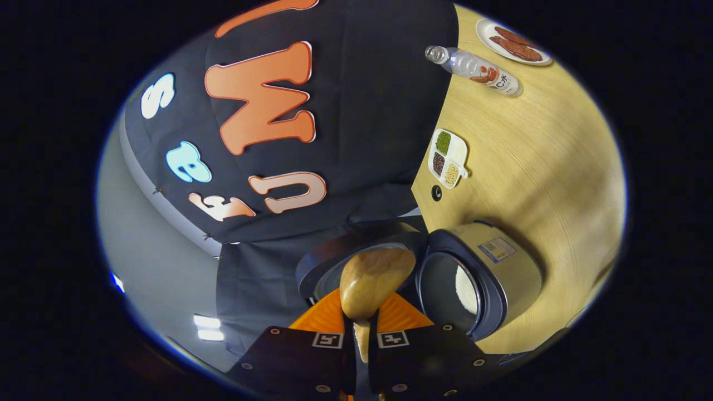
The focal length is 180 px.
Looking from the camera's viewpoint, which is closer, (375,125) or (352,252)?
(352,252)

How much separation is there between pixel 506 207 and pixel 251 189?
875 mm

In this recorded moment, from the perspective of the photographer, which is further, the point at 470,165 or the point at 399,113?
the point at 399,113

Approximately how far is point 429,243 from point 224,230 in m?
1.235

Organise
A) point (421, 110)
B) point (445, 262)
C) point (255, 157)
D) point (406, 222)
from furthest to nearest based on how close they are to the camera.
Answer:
point (406, 222) > point (255, 157) > point (421, 110) > point (445, 262)

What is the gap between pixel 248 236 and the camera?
1.057m

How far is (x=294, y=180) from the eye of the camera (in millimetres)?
683

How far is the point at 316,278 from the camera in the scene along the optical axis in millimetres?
238

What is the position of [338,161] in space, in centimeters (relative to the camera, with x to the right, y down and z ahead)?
(-6.9, -17.3, 63.3)

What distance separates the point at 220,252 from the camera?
1.078 metres

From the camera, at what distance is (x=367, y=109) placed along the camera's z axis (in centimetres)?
45.1

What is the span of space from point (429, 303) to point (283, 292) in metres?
0.821

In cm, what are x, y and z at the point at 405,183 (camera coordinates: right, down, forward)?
(25.3, -12.0, 91.4)

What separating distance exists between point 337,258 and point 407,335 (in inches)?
6.95

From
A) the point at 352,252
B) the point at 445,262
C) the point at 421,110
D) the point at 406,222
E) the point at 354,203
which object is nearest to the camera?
the point at 352,252

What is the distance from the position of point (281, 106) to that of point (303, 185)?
0.394 meters

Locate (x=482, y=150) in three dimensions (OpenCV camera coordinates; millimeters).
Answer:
(294, -143, 328)

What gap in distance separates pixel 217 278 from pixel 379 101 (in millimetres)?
1551

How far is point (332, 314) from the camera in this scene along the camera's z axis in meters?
0.088

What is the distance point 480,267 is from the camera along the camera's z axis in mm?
177

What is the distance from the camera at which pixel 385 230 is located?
254 millimetres

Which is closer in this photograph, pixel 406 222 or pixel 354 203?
pixel 354 203

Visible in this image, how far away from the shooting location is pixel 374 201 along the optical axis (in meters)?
0.977
